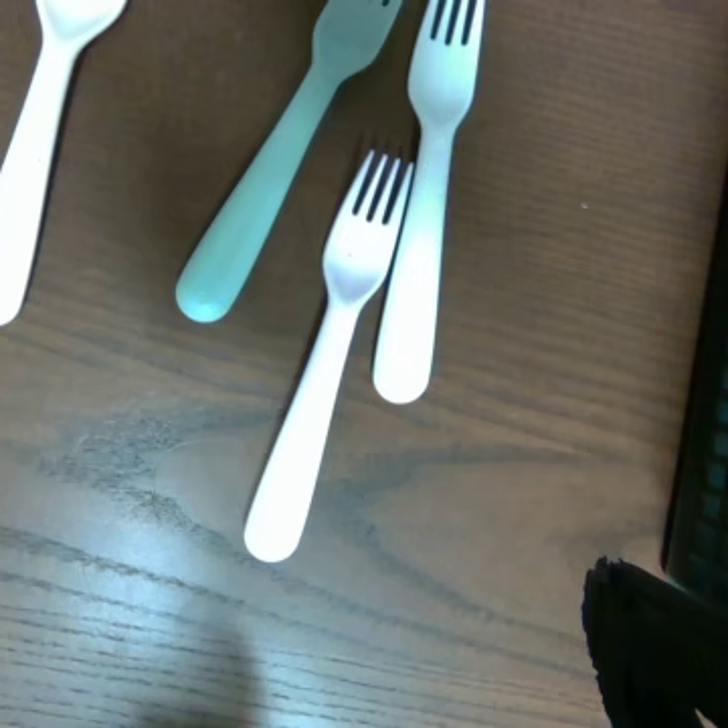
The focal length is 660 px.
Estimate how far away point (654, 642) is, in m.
0.078
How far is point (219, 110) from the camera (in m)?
0.249
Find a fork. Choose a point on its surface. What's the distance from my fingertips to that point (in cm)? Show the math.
Where the fingertips would meet: at (265, 598), depth ≈ 9.5 cm
Fork: at (362, 233), depth ≈ 25.1 cm
Ahead = object depth − fingertip depth = 25.1 − 9.5 = 15.6 cm
Right of the fingertips ≈ 3.6 cm
Down from the fingertips ≈ -8.4 cm
Total distance = √(ahead² + right² + down²) = √(15.6² + 3.6² + (-8.4)²) = 18.1 cm
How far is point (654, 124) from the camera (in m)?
0.260
